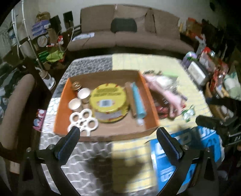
farther target (the spot at pixel (152, 84), the spot at pixel (82, 166)) ... spot at pixel (152, 84)
the blue tube at pixel (138, 102) depth value (millimetres) ... 322
Distance (the round yellow tin at pixel (109, 102), the white ringed holder at pixel (83, 120)) (millimetres) ... 113
distant one of the white ringed holder at pixel (83, 120), the spot at pixel (47, 83) ... spot at pixel (47, 83)
camera depth of the round yellow tin at pixel (109, 102) (millimetres) ... 314
